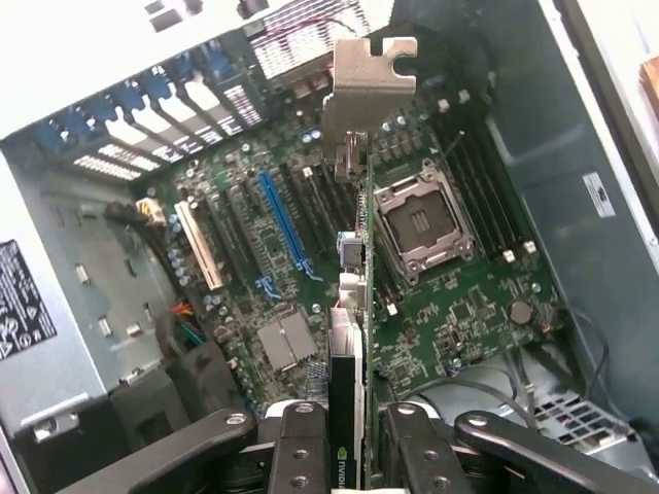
Prompt: Could you figure out which of the spot at pixel x=539, y=291 and the spot at pixel x=290, y=437 is farther away? Reply in plain English.
Response: It would be the spot at pixel x=539, y=291.

Prompt: Could you figure out which of the spot at pixel x=134, y=406 and the spot at pixel x=320, y=205 is farther away? Reply in plain English.
Response: It would be the spot at pixel x=320, y=205.

Prompt: Could you figure out which of the spot at pixel x=652, y=251 and the spot at pixel x=397, y=421 is farther away? Reply in plain English.
Response: It would be the spot at pixel x=652, y=251.

